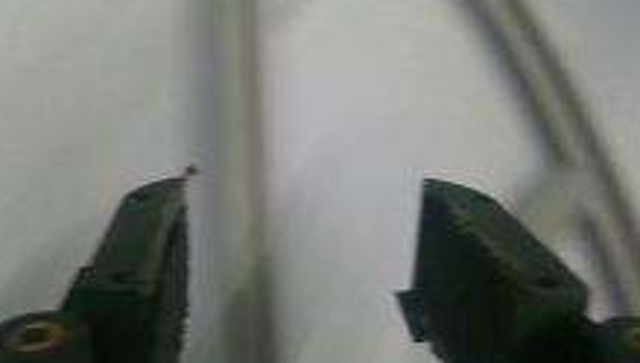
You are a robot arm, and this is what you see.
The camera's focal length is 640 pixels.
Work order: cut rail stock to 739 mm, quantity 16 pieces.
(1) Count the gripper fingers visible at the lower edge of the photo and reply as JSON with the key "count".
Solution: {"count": 2}
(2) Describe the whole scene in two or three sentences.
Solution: Dark gripper parts reach in from the bottom left and bottom right corners. Behind them is a pale, whitish surface with blurry greyish bars, one running nearly straight up and down and another slanting on the right. The background is out of focus.
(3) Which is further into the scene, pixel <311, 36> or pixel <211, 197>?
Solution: Pixel <311, 36>, by depth.
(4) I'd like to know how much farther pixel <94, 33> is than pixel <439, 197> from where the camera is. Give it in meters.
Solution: 0.070 meters behind.
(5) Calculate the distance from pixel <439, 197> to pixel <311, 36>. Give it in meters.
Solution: ~0.097 meters
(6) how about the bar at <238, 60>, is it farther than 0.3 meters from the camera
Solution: no
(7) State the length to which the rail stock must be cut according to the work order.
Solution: The rail stock must be cut to 739 mm.
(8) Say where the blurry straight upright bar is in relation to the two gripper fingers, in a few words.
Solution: Between the two fingers, nearer the left one.
